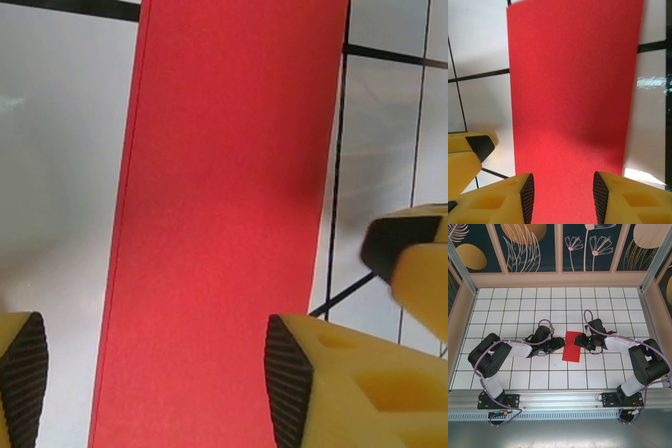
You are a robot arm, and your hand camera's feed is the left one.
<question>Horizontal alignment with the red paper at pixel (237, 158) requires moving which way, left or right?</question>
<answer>right</answer>
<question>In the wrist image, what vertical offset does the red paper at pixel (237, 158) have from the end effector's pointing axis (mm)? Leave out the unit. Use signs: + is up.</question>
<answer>5</answer>
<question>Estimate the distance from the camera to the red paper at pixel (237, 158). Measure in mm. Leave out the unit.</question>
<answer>145</answer>
